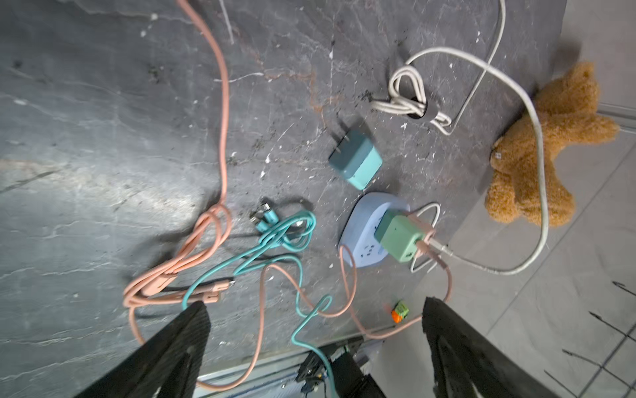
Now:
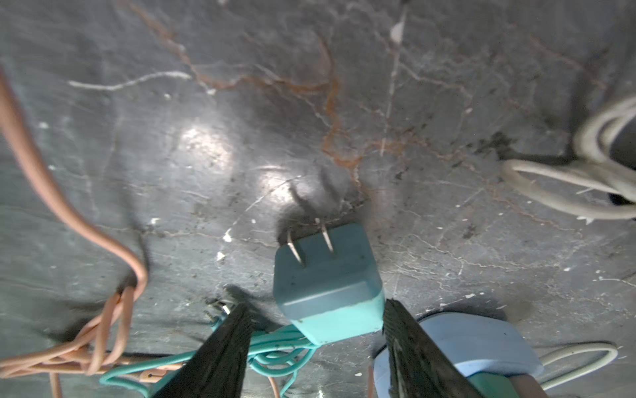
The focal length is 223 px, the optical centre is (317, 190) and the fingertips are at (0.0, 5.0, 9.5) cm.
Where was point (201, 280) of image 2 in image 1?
[250, 195]
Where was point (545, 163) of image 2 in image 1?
[384, 101]
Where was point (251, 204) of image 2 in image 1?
[280, 136]
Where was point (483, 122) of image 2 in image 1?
[361, 86]
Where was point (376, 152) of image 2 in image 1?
[328, 102]
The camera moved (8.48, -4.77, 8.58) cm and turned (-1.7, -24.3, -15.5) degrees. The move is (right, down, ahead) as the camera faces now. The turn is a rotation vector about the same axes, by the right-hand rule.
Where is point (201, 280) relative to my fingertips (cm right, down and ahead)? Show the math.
In image 1: (250, 195)
Lens distortion: small
Without the rotation = (250, 195) rotated by (1.7, 24.3, 15.5) degrees = (347, 183)
Shift in x = 347 - 201 = 146 px
Pixels from centre = 347 - 317 = 30 px
Depth = (focal length · move right - pixels from centre · move ahead) / shift = (223 · 8.48 - 30 · 8.58) / 146 = (1891.04 - 257.4) / 146 = 1633.64 / 146 = 11.2 cm
Right of the camera ≈ -5.9 cm
Down from the camera ≈ 4.2 cm
From the fingertips = (right, down, depth) - fingertips = (-5.9, 4.2, 11.2) - (0.0, 5.0, 9.5) = (-5.9, -0.8, 1.7) cm
If I closed now, would that point be between the fingertips? no
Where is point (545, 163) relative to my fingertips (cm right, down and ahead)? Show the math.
In image 1: (384, 101)
Lens distortion: small, but non-square pixels can throw off triangulation
Depth by eye ≈ 9.0 cm
Right of the camera = (x - centre x) · depth / focal length = (545 - 317) · 9.0 / 223 = 9.2 cm
Down from the camera = (y - centre y) · depth / focal length = (163 - 190) · 9.0 / 223 = -1.1 cm
From the fingertips = (right, down, depth) - fingertips = (9.2, -1.1, 9.0) - (0.0, 5.0, 9.5) = (9.2, -6.1, -0.5) cm
If I closed now, would that point be between the fingertips? no
